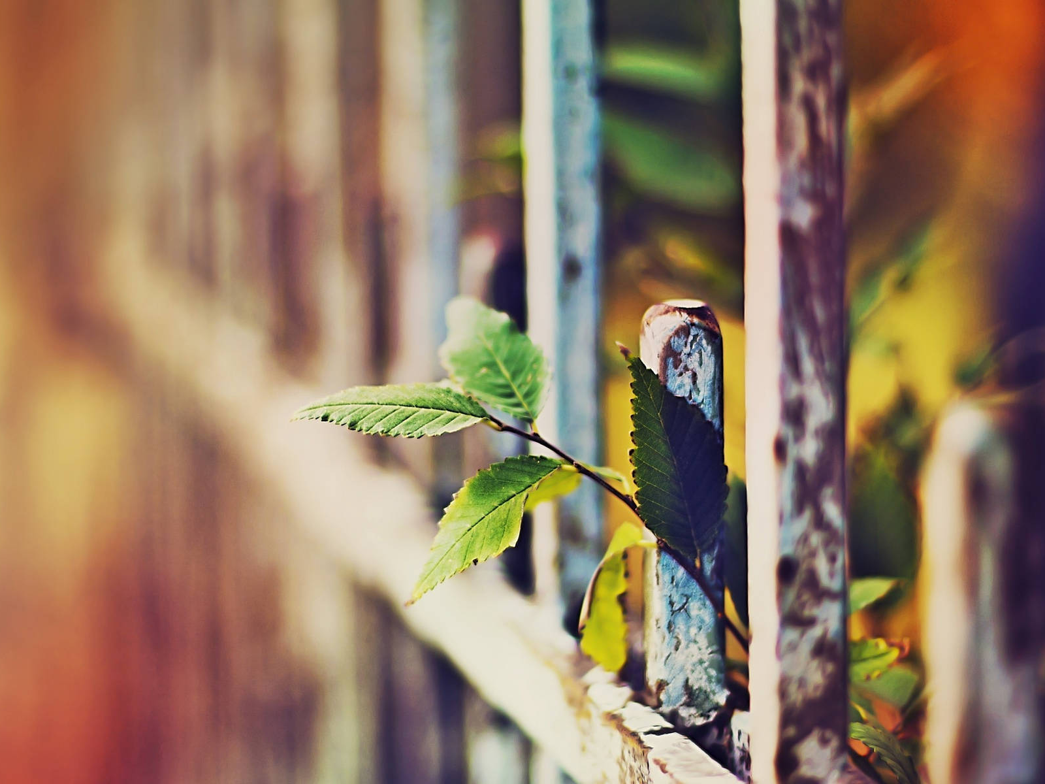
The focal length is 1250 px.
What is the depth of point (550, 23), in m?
0.39
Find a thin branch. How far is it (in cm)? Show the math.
Location: (633, 507)
Edges: (490, 417), (748, 643)
Apparent size = sqrt((748 - 490)^2 + (643 - 417)^2) = 343 px
Real size: about 8.7 cm
Distance = focal length * real size / apparent size = 1250 * 8.7 / 343 = 31.7 cm
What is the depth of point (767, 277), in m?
0.27
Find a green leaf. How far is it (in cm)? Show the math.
Location: (676, 467)
Edges: (637, 359), (697, 560)
Apparent size = sqrt((697 - 637)^2 + (560 - 359)^2) = 210 px
Real size: about 5.1 cm
Distance = focal length * real size / apparent size = 1250 * 5.1 / 210 = 30.4 cm
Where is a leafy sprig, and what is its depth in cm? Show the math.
Location: (539, 478)
Edges: (351, 388), (746, 640)
Apparent size = sqrt((746 - 351)^2 + (640 - 388)^2) = 469 px
Real size: about 11.9 cm
Distance = focal length * real size / apparent size = 1250 * 11.9 / 469 = 31.7 cm
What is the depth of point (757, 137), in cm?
27.3
